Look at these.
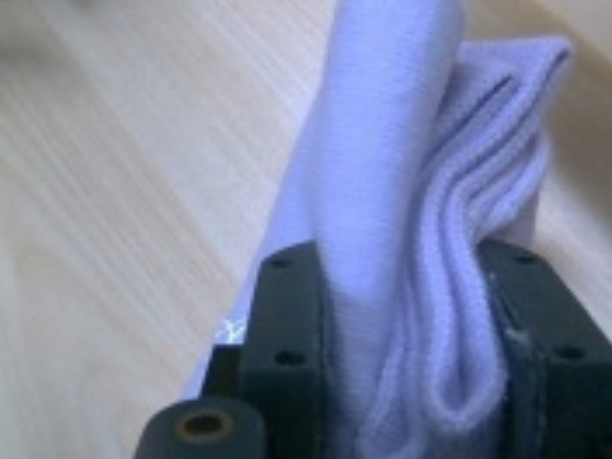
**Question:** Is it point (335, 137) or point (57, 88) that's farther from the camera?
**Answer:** point (57, 88)

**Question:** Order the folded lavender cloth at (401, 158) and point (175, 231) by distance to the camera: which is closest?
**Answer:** the folded lavender cloth at (401, 158)

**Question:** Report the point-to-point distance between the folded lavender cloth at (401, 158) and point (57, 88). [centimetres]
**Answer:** roughly 13.6 cm

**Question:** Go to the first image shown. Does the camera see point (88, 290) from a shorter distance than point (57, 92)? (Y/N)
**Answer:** Y

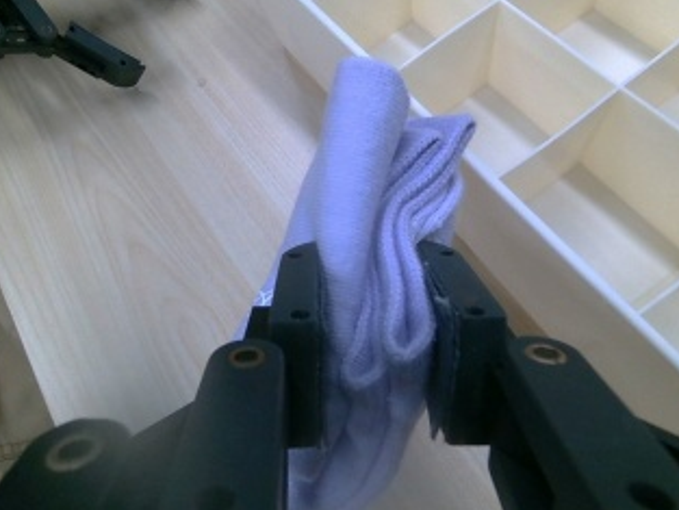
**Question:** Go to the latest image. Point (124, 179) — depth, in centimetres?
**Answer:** roughly 24.8 cm

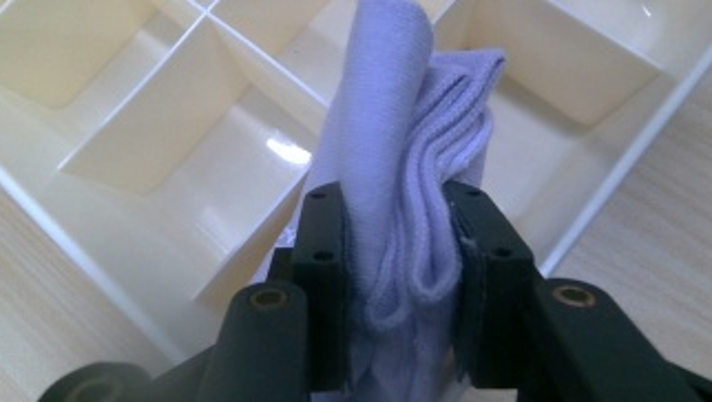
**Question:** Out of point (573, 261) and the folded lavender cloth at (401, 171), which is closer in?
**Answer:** the folded lavender cloth at (401, 171)

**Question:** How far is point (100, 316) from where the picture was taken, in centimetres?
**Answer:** roughly 17.8 cm

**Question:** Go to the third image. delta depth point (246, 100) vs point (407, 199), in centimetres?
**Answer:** roughly 9.4 cm

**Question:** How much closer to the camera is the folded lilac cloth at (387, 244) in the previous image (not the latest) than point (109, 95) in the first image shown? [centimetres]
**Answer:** 10.1 cm

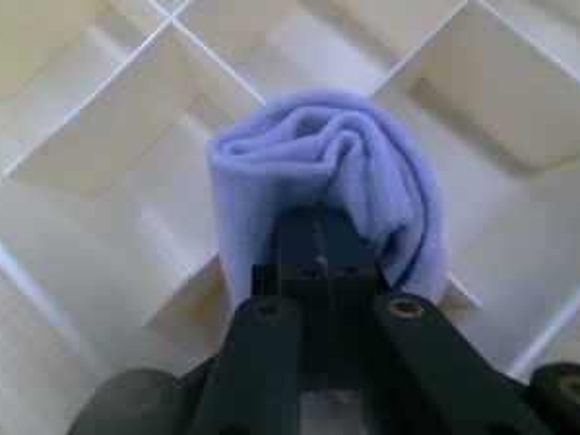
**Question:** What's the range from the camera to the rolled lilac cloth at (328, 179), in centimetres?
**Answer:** roughly 9.9 cm

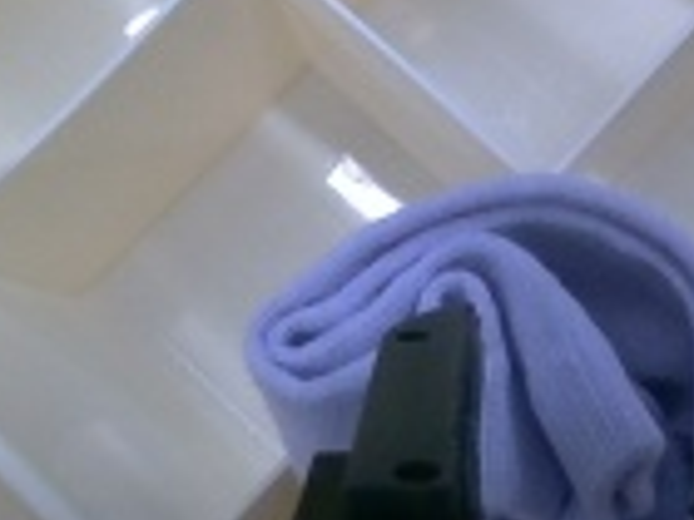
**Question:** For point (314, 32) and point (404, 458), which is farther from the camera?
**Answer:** point (314, 32)

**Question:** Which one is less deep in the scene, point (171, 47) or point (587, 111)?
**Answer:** point (171, 47)

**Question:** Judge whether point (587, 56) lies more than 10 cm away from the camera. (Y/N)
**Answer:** Y

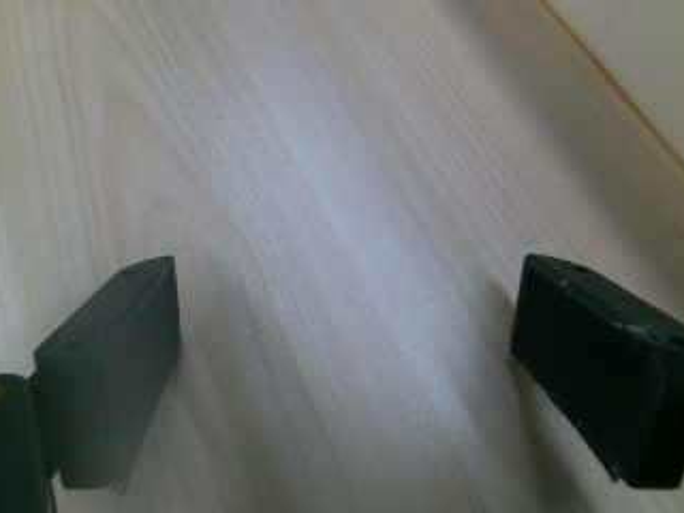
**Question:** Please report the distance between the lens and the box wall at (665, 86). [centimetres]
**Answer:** roughly 11.6 cm

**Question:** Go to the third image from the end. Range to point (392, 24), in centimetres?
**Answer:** roughly 15.3 cm

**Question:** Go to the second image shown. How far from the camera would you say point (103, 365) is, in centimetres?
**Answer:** roughly 21.2 cm

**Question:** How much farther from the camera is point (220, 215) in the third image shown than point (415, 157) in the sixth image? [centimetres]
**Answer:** 5.8 cm

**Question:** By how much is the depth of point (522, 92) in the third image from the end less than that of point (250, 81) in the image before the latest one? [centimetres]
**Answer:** 6.0 cm

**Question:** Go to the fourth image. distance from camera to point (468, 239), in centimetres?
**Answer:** roughly 15.5 cm

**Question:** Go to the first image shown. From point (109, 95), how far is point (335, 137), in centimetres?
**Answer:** roughly 11.5 cm

